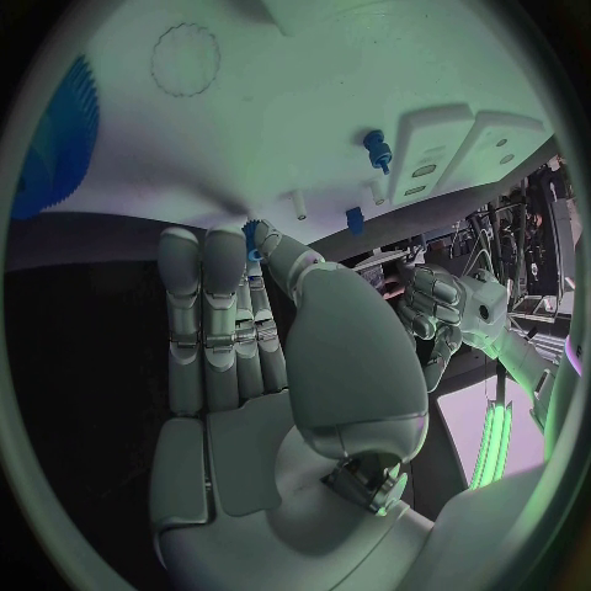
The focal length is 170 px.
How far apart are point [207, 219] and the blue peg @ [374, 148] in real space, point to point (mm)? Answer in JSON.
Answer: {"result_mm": 126}
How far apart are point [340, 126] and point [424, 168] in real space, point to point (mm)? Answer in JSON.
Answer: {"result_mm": 89}
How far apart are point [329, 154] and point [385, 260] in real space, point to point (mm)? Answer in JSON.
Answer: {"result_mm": 1576}
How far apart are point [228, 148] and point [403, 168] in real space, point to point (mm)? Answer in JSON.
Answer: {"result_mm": 124}
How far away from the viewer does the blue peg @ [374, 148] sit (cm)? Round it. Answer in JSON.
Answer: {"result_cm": 8}
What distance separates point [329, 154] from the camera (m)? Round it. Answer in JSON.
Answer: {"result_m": 0.09}
